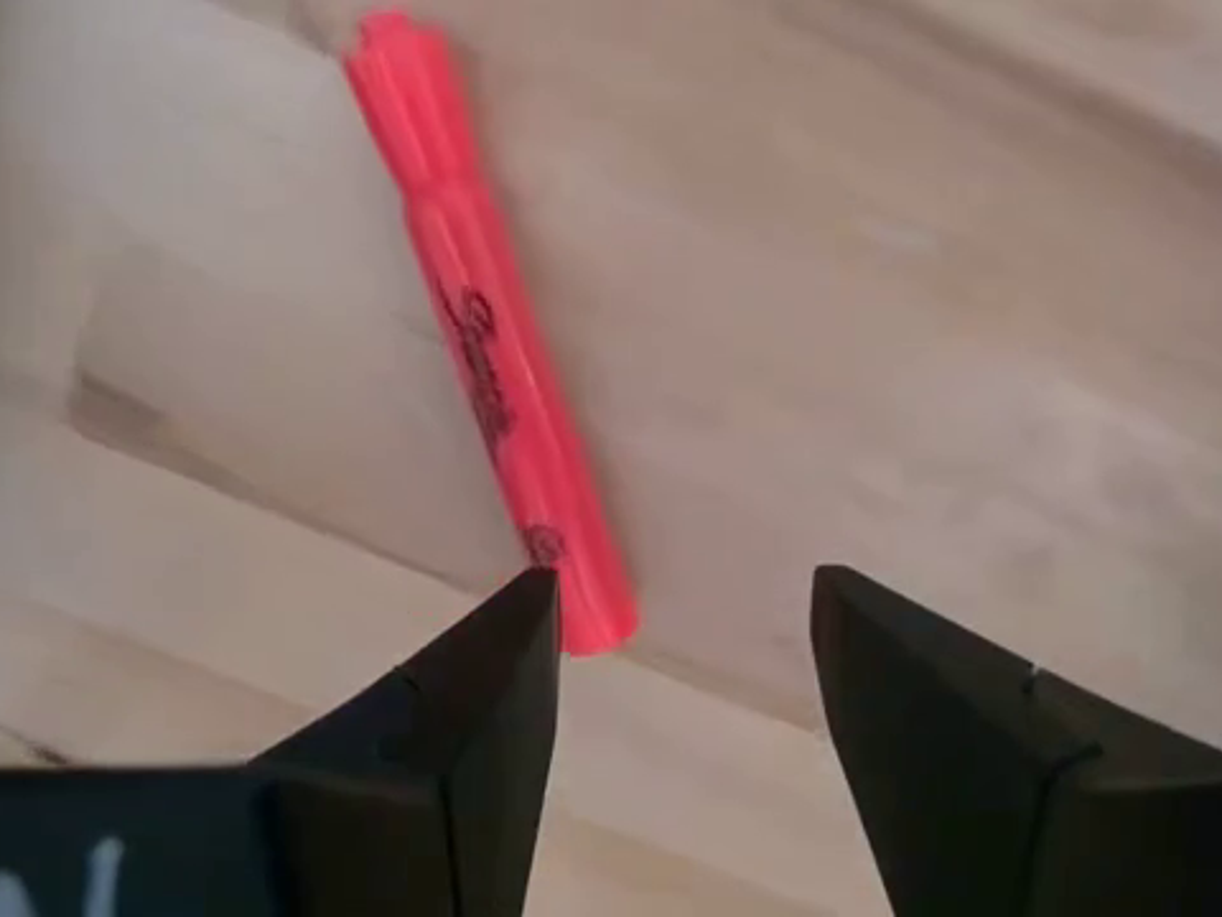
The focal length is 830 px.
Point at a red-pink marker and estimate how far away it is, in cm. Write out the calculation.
Position in the image: (398, 64)
Endpoints: (451, 346), (530, 317)
Apparent size = sqrt((530 - 451)^2 + (346 - 317)^2) = 84 px
Physical size ≈ 1.5 cm
Distance = focal length * physical size / apparent size = 830 * 1.5 / 84 = 14.8 cm
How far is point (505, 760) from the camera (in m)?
0.074
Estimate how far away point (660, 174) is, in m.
0.152
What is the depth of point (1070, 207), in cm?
14.8
